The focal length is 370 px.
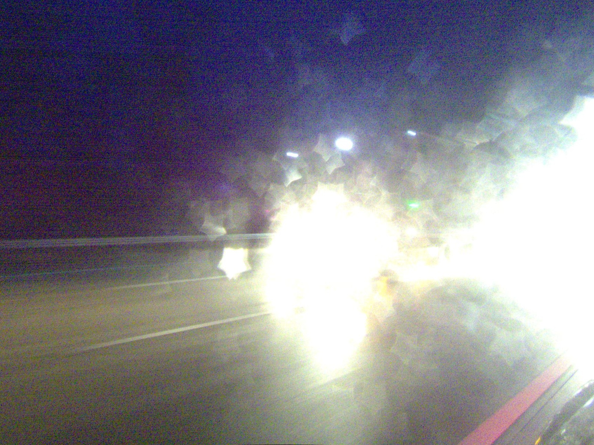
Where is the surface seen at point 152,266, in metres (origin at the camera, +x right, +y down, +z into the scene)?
(-4.66, 1.36, 11.71)

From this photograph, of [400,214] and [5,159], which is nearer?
[400,214]

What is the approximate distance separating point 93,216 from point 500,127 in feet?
204

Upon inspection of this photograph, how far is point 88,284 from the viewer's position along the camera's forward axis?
819 centimetres

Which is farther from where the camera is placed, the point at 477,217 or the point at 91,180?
the point at 91,180

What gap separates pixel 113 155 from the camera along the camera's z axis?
48.5 meters

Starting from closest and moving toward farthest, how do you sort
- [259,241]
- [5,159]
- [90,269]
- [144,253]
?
[90,269], [144,253], [259,241], [5,159]

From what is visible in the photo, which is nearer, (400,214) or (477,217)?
(400,214)

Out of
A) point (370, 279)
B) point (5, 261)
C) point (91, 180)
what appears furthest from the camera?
point (91, 180)

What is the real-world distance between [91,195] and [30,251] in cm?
3872

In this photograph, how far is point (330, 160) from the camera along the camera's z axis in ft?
31.3

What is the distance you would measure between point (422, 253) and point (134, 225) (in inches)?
1420

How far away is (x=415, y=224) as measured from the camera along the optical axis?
1081 cm

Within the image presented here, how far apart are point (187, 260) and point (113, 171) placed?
40.8 meters

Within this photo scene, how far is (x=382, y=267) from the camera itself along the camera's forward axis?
9.48 m

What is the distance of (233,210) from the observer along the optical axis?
50.1 m

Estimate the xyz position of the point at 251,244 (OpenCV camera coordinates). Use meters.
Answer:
(-2.51, 1.18, 20.14)

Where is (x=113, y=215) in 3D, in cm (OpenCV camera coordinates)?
(-3101, -109, 6107)

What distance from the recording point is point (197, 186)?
45432 millimetres

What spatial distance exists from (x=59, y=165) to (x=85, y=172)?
3322 mm

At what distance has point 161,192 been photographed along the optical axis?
38005 millimetres

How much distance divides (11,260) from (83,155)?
3921 cm

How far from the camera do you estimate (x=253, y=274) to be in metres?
10.4
